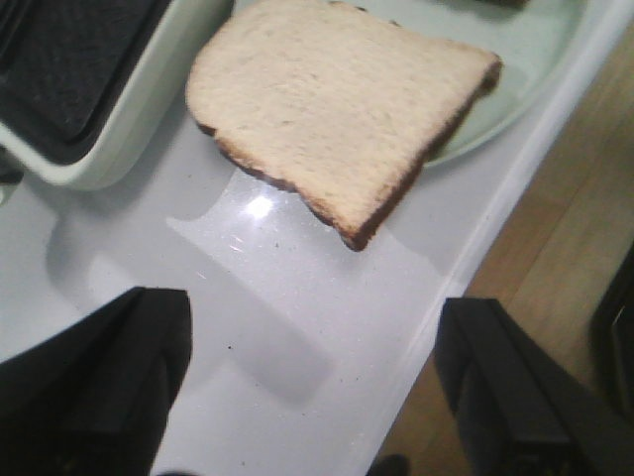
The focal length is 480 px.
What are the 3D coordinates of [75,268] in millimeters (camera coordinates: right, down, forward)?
(-167, 36, 337)

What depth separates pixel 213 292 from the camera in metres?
0.286

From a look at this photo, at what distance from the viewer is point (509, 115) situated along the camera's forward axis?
0.719 feet

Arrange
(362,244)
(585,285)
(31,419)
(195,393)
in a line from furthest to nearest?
1. (585,285)
2. (195,393)
3. (362,244)
4. (31,419)

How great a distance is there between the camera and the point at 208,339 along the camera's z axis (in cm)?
28.3

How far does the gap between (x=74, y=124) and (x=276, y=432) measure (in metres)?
0.201

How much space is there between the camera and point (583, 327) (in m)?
0.881

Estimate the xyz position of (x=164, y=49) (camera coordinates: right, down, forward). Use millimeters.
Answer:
(-83, -90, 264)

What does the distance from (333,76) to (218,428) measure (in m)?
0.200

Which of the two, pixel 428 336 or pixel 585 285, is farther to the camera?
pixel 585 285

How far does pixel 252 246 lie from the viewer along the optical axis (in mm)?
281

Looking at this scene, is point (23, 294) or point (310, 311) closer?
point (310, 311)

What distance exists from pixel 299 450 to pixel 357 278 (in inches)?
3.63

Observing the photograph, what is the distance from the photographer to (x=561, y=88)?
221 millimetres

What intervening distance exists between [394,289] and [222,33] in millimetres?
167

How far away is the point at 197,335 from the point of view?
0.938 ft

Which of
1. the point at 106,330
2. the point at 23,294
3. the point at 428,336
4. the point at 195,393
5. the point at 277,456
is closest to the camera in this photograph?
the point at 106,330

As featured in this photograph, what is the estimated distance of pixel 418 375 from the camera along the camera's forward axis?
0.785 feet

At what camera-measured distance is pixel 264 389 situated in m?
0.263

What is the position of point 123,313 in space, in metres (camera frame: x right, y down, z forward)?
(-0.038, 0.019, 0.094)

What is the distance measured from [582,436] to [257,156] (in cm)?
19.1

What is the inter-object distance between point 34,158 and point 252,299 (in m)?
0.146

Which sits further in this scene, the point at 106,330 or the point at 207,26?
the point at 207,26
